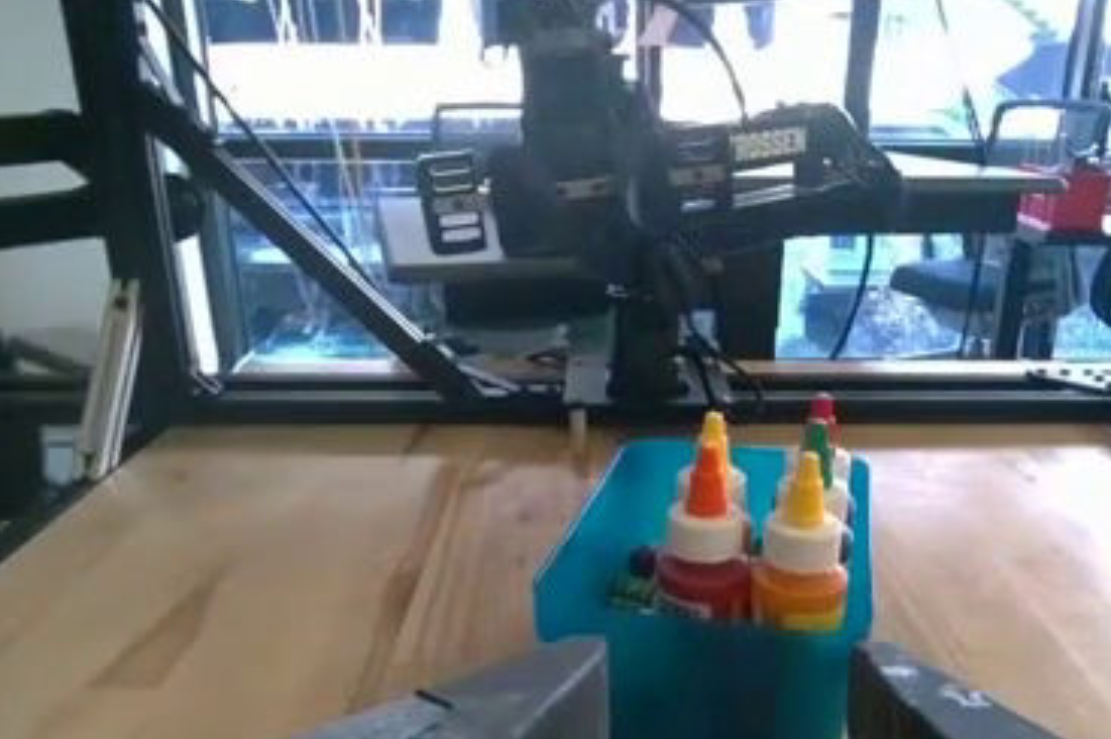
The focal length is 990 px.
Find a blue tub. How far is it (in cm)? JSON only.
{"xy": [728, 692], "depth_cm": 35.5}
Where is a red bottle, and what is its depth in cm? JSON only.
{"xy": [700, 564], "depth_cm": 35.1}
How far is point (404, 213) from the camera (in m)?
0.576
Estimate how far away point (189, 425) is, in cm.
72.8
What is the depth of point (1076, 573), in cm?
53.5
